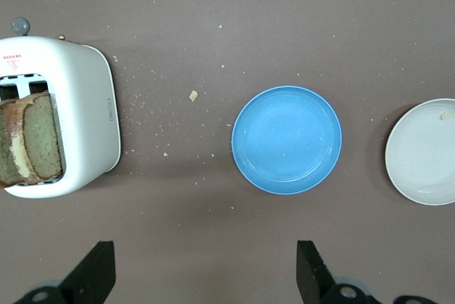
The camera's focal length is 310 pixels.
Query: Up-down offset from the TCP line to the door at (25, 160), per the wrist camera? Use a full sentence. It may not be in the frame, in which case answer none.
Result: none
Query: Find a white toaster. Give the pixel, then the depth in cm. It may not be in the frame, in which case answer none.
Result: (89, 106), 45.2cm
Query: Find the blue plate. Give the pixel, then the depth in cm. It may not be in the frame, in which case answer none.
Result: (286, 139), 57.6cm
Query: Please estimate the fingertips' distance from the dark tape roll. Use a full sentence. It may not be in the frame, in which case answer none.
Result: none
